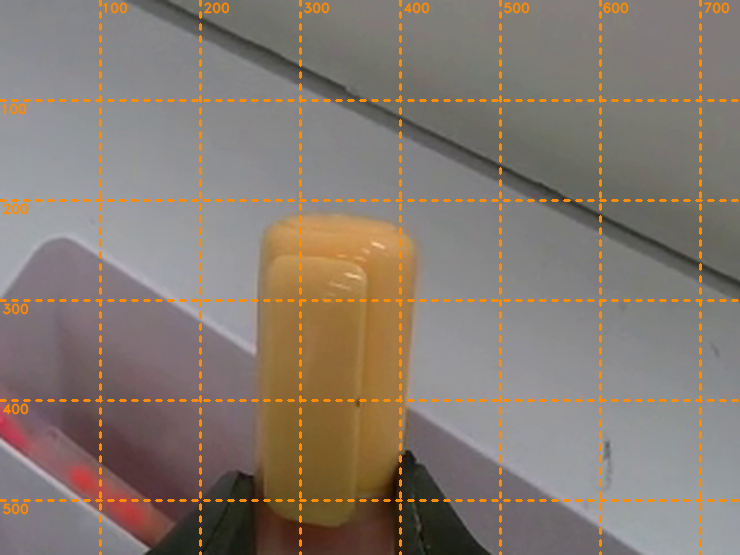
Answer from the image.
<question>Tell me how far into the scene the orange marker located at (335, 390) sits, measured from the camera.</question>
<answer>About 5.1 in.</answer>
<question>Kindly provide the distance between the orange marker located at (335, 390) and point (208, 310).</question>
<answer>About 10.7 in.</answer>
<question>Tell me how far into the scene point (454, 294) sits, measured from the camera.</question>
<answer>About 16.4 in.</answer>
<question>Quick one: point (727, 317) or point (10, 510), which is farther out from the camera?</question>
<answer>Point (727, 317).</answer>
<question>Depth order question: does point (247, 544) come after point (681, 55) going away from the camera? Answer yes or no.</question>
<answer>No.</answer>
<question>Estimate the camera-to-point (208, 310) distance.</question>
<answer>About 15.5 in.</answer>
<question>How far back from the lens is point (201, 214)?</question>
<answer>About 17.0 in.</answer>
